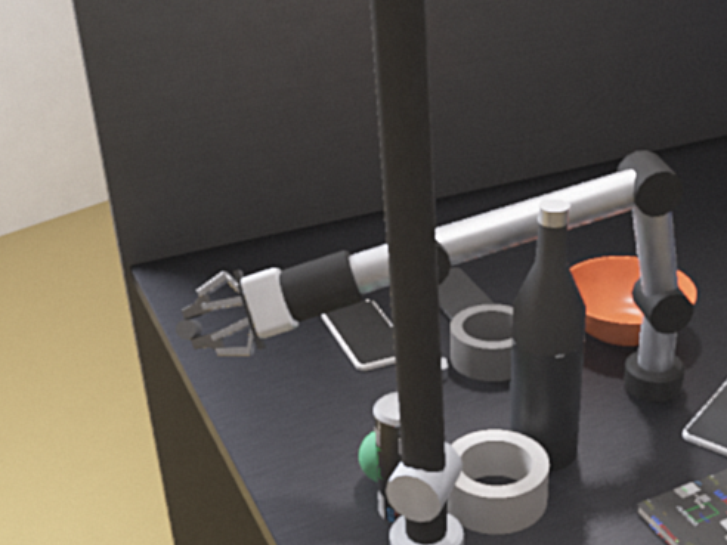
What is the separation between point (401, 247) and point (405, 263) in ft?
0.048

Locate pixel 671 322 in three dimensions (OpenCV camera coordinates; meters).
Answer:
(0.351, 0.057, 1.181)

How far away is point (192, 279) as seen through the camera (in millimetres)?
1556

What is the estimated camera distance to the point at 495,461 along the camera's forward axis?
3.684ft

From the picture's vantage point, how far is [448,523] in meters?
1.019

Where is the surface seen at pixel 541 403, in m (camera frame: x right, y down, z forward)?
(0.185, 0.137, 1.090)

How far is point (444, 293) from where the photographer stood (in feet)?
4.819

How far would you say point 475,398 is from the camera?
1260 millimetres

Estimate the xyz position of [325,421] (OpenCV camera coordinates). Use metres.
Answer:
(-0.043, 0.173, 1.236)

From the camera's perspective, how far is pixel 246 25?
151.7 cm

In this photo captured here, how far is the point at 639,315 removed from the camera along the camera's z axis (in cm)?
139.7

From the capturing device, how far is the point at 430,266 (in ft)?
2.826

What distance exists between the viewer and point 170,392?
1.727 meters
